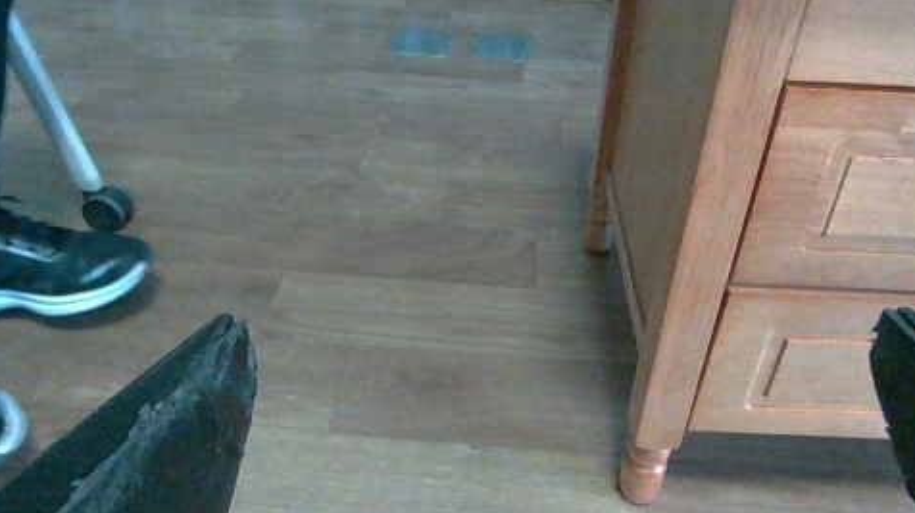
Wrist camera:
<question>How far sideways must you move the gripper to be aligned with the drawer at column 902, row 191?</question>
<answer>Right 24.9 centimetres</answer>
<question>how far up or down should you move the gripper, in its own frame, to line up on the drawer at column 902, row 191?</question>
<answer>Down 16.8 centimetres</answer>
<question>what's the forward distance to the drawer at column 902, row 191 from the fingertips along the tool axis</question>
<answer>Roughly 32.7 centimetres</answer>
